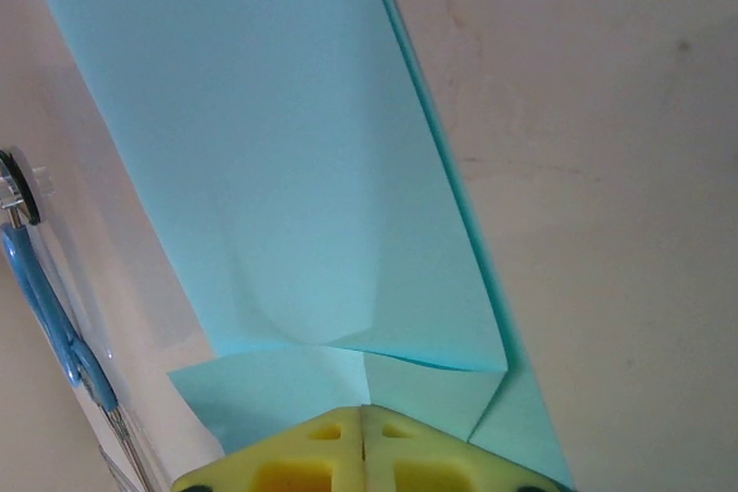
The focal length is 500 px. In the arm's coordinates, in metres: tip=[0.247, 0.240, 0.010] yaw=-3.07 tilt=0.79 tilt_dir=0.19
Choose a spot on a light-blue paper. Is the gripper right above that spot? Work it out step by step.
Light-blue paper: pixel (252, 77)
Where the gripper would land: (372, 426)
Error right in the picture ≈ -0.027 m
Error up in the picture ≈ 0.060 m
Picture right, in the arm's axes = (cos(yaw), sin(yaw)) = (cos(-3.07), sin(-3.07)) = (-0.997, -0.072)
Picture up, in the arm's axes = (-sin(yaw), cos(yaw)) = (0.072, -0.997)
Move = error right × picture right + error up × picture up = -0.027 × (-0.997, -0.072) + 0.060 × (0.072, -0.997) = (0.031, -0.058) m
New position = tip + move = (0.247, 0.240) + (0.031, -0.058) = (0.278, 0.182) m
Distance to move = √(0.031² + (-0.058)²) = 0.066 m
Lined up (within 0.02 m)? 0.066 ≥ 0.02, so no
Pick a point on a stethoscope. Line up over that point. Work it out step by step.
Stethoscope: pixel (14, 197)
Where the gripper would land: (372, 426)
Error right in the picture ≈ -0.272 m
Error up in the picture ≈ -0.040 m, after correcting for the viewing angle (in raw pixels, the point is above the landing spot)
Picture right, in the arm's axes = (cos(yaw), sin(yaw)) = (cos(-3.07), sin(-3.07)) = (-0.997, -0.072)
Picture up, in the arm's axes = (-sin(yaw), cos(yaw)) = (0.072, -0.997)
Move = error right × picture right + error up × picture up = -0.272 × (-0.997, -0.072) + (-0.040) × (0.072, -0.997) = (0.268, 0.059) m
New position = tip + move = (0.247, 0.240) + (0.268, 0.059) = (0.515, 0.299) m
Distance to move = √(0.268² + 0.059²) = 0.274 m
Lined up to begin with (within 0.02 m)? 0.274 ≥ 0.02, so no
